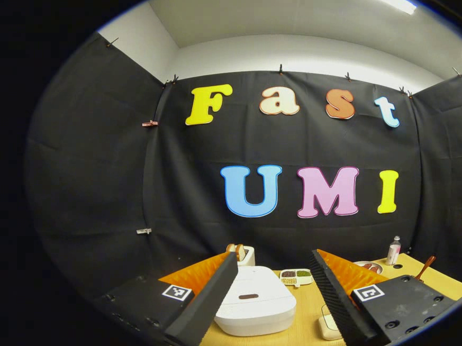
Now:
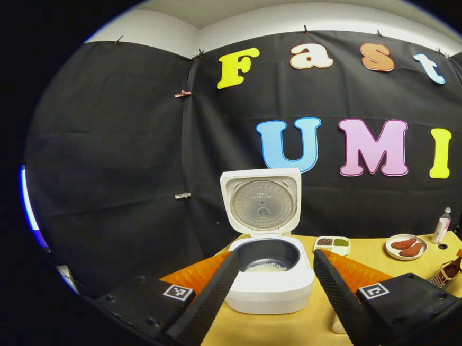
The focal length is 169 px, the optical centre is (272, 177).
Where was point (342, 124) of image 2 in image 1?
[300, 172]
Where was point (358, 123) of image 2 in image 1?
[315, 171]
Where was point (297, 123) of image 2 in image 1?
[260, 169]
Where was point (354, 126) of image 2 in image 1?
[312, 174]
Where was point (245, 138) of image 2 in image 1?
[208, 180]
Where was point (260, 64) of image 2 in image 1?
[231, 104]
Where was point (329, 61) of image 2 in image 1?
[296, 108]
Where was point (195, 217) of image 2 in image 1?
[157, 252]
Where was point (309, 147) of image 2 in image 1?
[270, 193]
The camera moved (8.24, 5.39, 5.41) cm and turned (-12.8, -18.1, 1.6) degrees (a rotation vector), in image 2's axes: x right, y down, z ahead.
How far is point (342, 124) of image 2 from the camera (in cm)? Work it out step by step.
Same point in image 1: (300, 172)
Lens distortion: too large to triangulate
Depth ≈ 72.6 cm
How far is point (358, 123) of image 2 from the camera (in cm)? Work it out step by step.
Same point in image 1: (315, 171)
Lens distortion: too large to triangulate
Depth ≈ 69.9 cm
